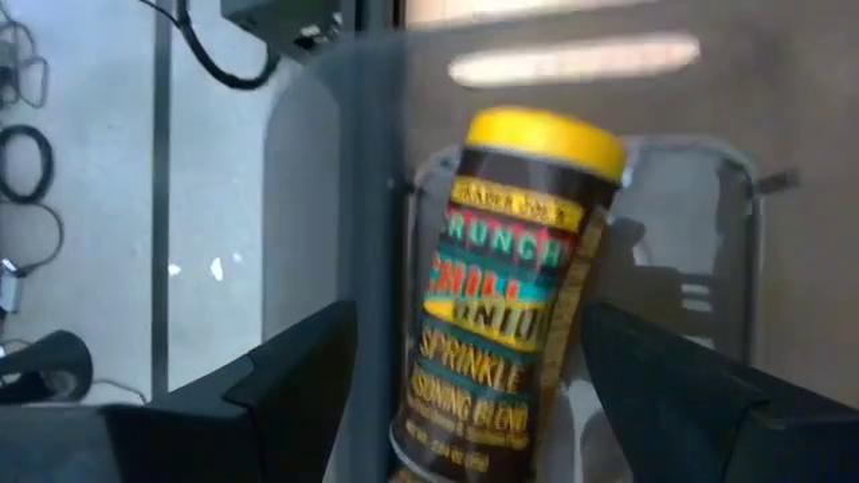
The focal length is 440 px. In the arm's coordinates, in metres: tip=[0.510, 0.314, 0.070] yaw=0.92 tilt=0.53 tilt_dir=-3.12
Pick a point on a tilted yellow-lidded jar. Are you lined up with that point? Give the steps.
Tilted yellow-lidded jar: at (517, 269)
Going straight down, the gripper lands at: (480, 318)
Offset right in the image ≈ 0.010 m
Offset up in the image ≈ 0.014 m
Image right, in the arm's axes = (cos(yaw), sin(yaw)) = (cos(0.92), sin(0.92)) = (0.606, 0.796)
Image up, in the arm's axes = (-sin(yaw), cos(yaw)) = (-0.796, 0.606)
Move = offset right × image right + offset up × image up = 0.010 × (0.606, 0.796) + 0.014 × (-0.796, 0.606) = (-0.005, 0.016) m
Target = tip + move = (0.510, 0.314) + (-0.005, 0.016) = (0.505, 0.330) m
Distance to move = √((-0.005)² + 0.016²) = 0.017 m
Lined up (within 0.02 m)? 0.017 < 0.02, so yes
